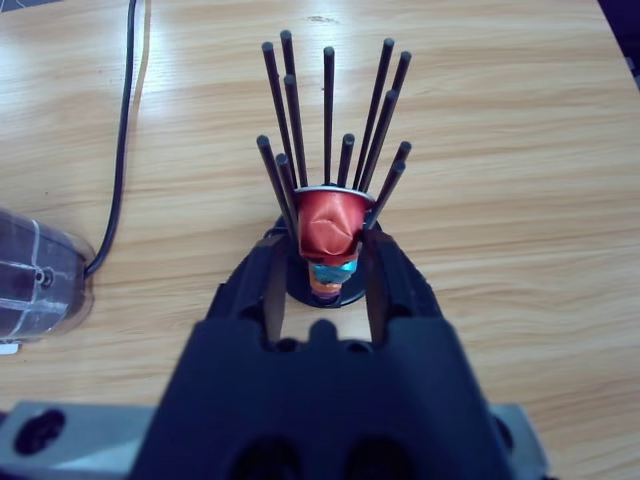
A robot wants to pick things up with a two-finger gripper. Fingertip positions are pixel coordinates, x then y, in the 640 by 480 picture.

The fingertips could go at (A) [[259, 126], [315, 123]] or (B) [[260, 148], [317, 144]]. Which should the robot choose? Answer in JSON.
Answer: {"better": "A", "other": "slips"}

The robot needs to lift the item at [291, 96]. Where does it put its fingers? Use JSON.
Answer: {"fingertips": [[250, 124], [325, 115]]}

